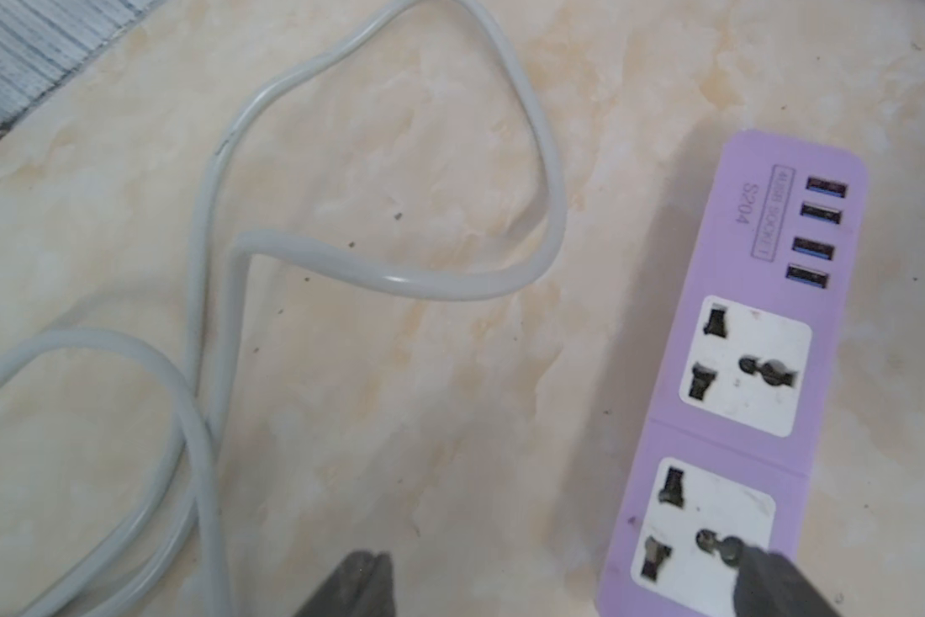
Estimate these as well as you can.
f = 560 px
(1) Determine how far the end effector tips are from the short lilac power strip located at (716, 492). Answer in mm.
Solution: about 73 mm
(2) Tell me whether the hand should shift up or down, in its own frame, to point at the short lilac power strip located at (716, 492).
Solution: down
